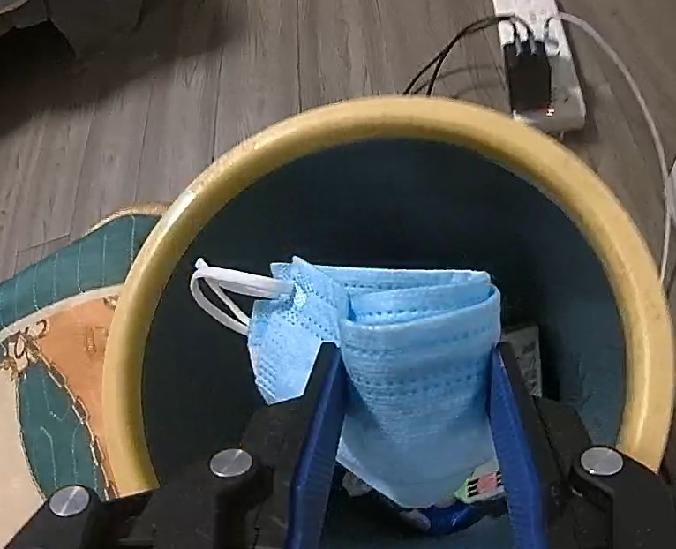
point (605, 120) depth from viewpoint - 19.7 inches.
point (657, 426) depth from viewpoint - 6.6 inches.
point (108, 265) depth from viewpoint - 12.2 inches.
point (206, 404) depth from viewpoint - 11.8 inches.
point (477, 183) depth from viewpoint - 10.4 inches.
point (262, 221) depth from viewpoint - 11.6 inches.
